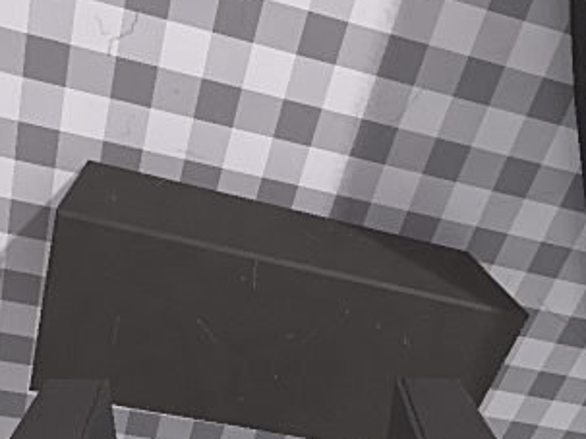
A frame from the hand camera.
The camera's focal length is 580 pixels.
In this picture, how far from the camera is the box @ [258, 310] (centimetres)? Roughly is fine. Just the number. 11
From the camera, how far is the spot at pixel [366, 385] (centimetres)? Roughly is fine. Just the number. 12
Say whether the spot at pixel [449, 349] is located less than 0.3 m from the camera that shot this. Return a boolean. true
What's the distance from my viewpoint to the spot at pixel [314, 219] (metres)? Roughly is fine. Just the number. 0.13
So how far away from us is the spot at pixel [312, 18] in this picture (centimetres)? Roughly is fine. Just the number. 12
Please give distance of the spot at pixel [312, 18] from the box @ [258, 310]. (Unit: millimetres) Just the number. 61
